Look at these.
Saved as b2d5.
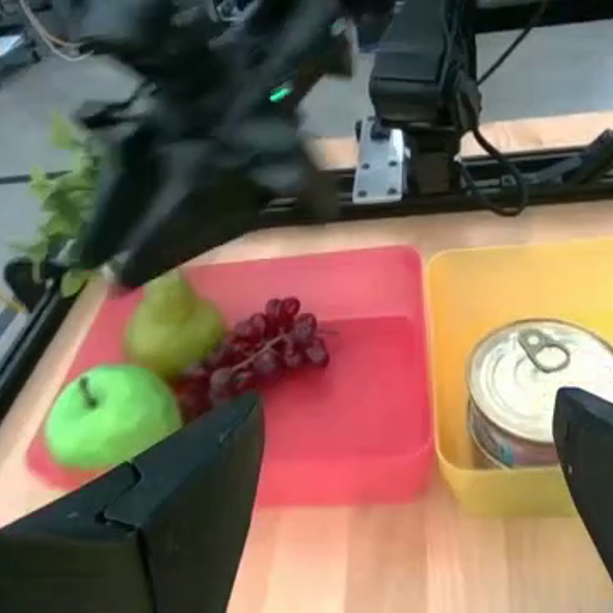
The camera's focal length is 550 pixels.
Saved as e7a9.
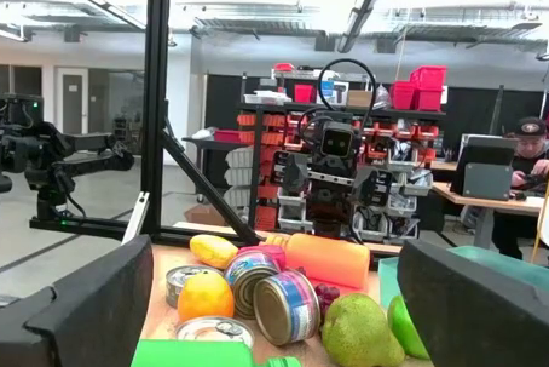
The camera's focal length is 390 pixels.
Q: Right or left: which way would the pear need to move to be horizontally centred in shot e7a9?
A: left
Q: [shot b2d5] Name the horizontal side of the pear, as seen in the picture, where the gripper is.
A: right
